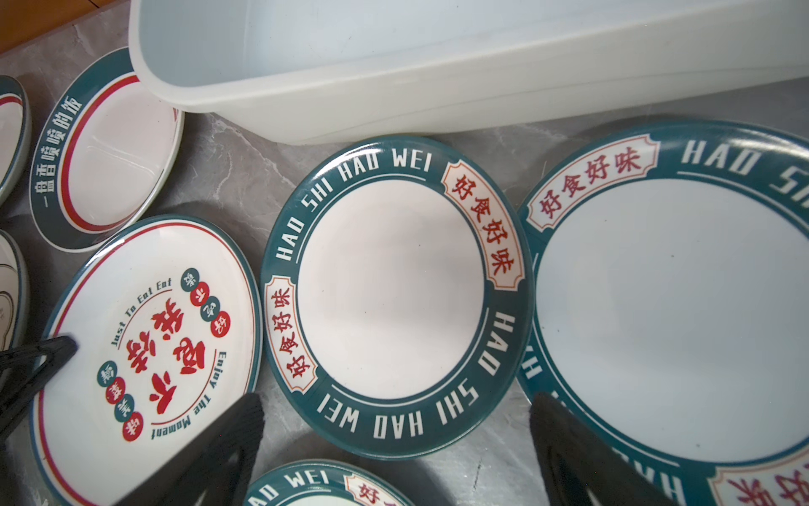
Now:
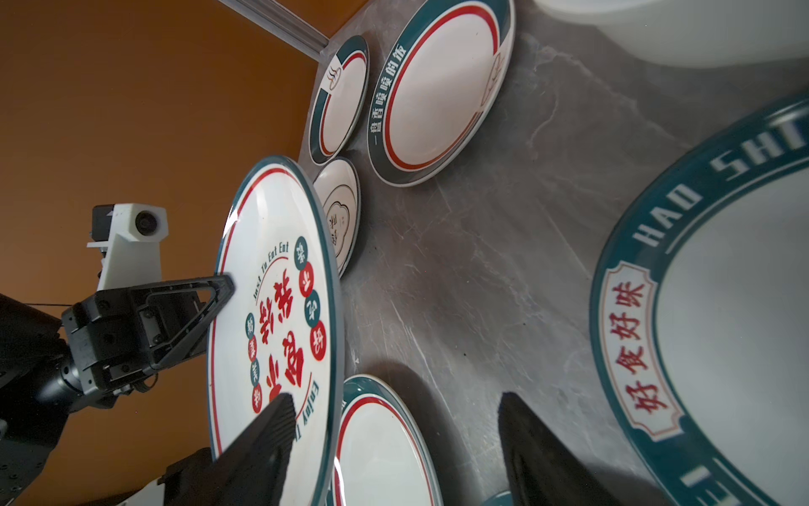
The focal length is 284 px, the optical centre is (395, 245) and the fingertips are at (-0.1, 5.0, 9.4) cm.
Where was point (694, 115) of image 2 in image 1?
[302, 173]
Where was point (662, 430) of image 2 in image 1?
[308, 384]
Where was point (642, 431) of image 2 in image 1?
[297, 391]
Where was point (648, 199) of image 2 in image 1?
[278, 229]
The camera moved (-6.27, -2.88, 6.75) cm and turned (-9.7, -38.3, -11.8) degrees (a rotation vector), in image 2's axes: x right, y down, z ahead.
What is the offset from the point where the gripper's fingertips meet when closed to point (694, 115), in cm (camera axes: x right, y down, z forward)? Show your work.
In image 1: (302, 173)
Lens distortion: small
Without the rotation = (302, 173) rotated by (9.7, 38.3, 11.8) degrees = (523, 116)
Disparity in x = 523 - 694 = -171 px
Pixels from centre = 523 - 395 = 128 px
Depth = (focal length * move right - pixels from centre * move ahead) / disparity = (284 * (-6.27) - 128 * 6.75) / (-171) = (-1780.68 - 864) / (-171) = -2644.68 / (-171) = 15.5 cm
Right of the camera: about 16.4 cm
Down from the camera: about -6.6 cm
From the fingertips = (right, down, depth) - fingertips = (16.4, -6.6, 15.5) - (-0.1, 5.0, 9.4) = (16.5, -11.6, 6.1) cm
Between the fingers? no
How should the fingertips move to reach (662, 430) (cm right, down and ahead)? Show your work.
In image 1: (308, 384)
Lens distortion: small
Without the rotation = (308, 384) rotated by (9.7, 38.3, 11.8) degrees = (483, 328)
Disparity in x = 483 - 662 = -179 px
Pixels from centre = 483 - 395 = 88 px
Depth = (focal length * move right - pixels from centre * move ahead) / disparity = (284 * (-6.27) - 88 * 6.75) / (-179) = (-1780.68 - 594) / (-179) = -2374.68 / (-179) = 13.3 cm
Right of the camera: about 12.5 cm
Down from the camera: about 8.2 cm
From the fingertips = (right, down, depth) - fingertips = (12.5, 8.2, 13.3) - (-0.1, 5.0, 9.4) = (12.6, 3.2, 3.9) cm
Between the fingers? no
